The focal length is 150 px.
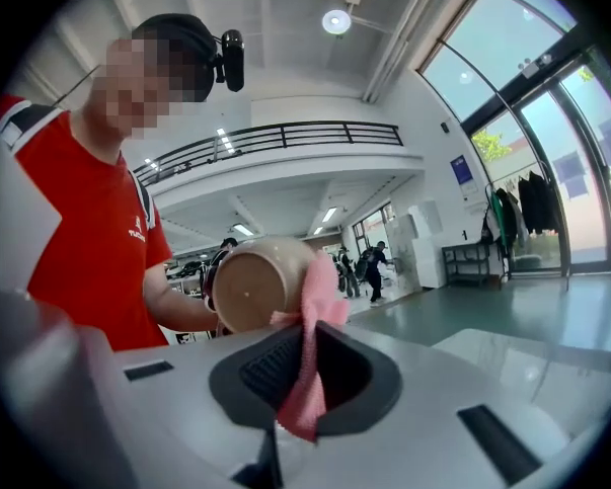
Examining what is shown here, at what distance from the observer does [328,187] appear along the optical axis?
300.8 cm

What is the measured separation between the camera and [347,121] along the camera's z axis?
262.5 centimetres

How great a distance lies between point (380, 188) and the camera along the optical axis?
155.51 inches

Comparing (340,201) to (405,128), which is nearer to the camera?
(405,128)

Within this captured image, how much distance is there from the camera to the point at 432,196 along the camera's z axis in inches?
96.89

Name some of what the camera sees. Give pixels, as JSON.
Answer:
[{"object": "bowl", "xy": [257, 280]}, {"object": "cloth", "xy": [308, 388]}]

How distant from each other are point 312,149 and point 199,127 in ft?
15.17

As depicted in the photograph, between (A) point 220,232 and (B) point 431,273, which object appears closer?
(B) point 431,273

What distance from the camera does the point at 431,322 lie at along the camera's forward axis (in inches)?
55.23

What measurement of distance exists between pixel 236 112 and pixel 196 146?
246.8cm

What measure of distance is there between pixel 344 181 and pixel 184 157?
3603 millimetres

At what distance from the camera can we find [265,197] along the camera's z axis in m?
3.35

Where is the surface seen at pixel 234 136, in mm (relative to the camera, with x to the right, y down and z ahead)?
(-1459, -2206, 2598)

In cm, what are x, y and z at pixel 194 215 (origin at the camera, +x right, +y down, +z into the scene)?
(-265.3, -70.0, 317.6)

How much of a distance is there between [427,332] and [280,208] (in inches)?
155.01

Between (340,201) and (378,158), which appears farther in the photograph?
(340,201)

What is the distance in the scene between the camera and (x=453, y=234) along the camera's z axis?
2124mm

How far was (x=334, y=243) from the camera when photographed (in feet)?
19.00
